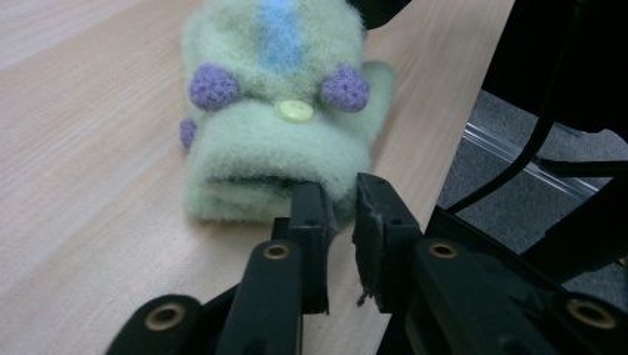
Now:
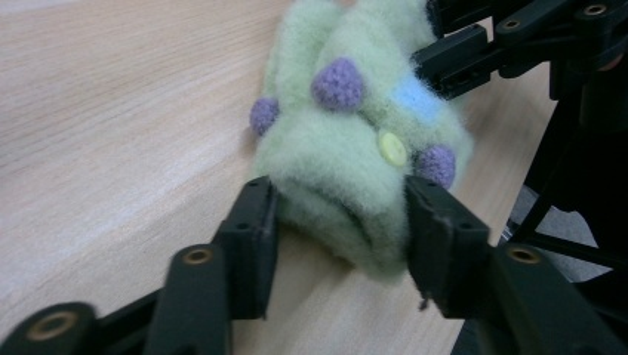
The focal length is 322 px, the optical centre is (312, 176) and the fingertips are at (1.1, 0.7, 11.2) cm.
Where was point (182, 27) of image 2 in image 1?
[112, 57]
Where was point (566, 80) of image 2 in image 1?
out of view
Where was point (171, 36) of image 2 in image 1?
[102, 67]
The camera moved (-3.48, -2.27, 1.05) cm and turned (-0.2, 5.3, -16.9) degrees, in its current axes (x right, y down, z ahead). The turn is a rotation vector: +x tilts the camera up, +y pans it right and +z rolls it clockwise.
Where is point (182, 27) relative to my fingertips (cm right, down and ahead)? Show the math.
Match in image 1: (112, 57)
Lens distortion: small
Without the rotation = (112, 57) rotated by (0.2, -5.3, 16.9) degrees = (116, -12)
Parallax in x = 116 - 182 = -66 px
Pixels from centre = 116 - 312 = -196 px
Depth = (focal length * move right - pixels from centre * move ahead) / parallax = (322 * (-3.48) - (-196) * 1.05) / (-66) = (-1120.56 - (-205.8)) / (-66) = -914.76 / (-66) = 13.9 cm
Right of the camera = (x - centre x) * depth / focal length = (182 - 312) * 13.9 / 322 = -5.6 cm
Down from the camera = (y - centre y) * depth / focal length = (27 - 176) * 13.9 / 322 = -6.4 cm
From the fingertips = (right, down, depth) - fingertips = (-5.6, -6.4, 13.9) - (1.1, 0.7, 11.2) = (-6.7, -7.1, 2.7) cm
If I closed now, would that point be between the fingertips? no
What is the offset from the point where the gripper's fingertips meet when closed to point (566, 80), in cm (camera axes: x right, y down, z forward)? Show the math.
Match in image 1: out of view, so can't triangulate
Depth by eye ~ 14.2 cm
Right of the camera ~ 11.4 cm
Down from the camera ~ -4.3 cm
From the fingertips = (right, down, depth) - fingertips = (11.4, -4.3, 14.2) - (1.1, 0.7, 11.2) = (10.3, -5.0, 3.0) cm
If I closed now, would that point be between the fingertips? no
